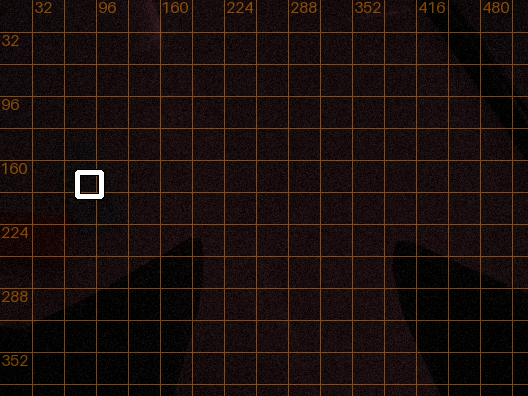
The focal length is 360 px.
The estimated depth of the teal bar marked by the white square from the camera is 24.0 cm.
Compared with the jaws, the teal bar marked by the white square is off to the left.
